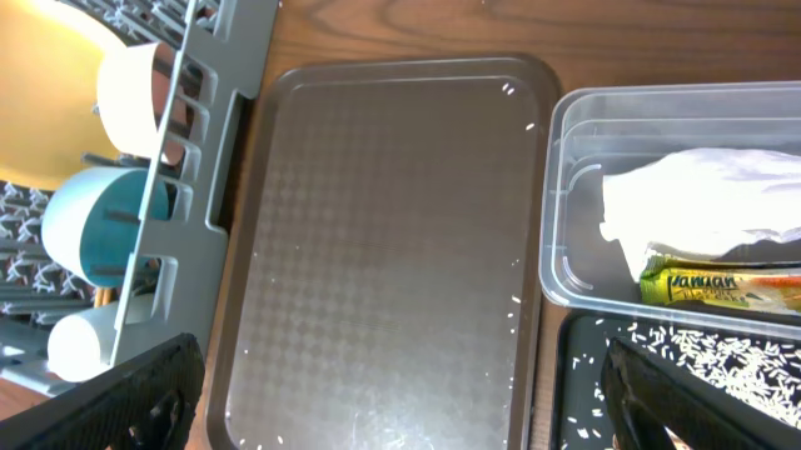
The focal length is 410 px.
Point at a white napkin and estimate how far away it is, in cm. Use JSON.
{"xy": [707, 200], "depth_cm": 27.5}
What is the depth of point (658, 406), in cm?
7.5
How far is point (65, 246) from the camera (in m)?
0.33
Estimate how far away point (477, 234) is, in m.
0.35
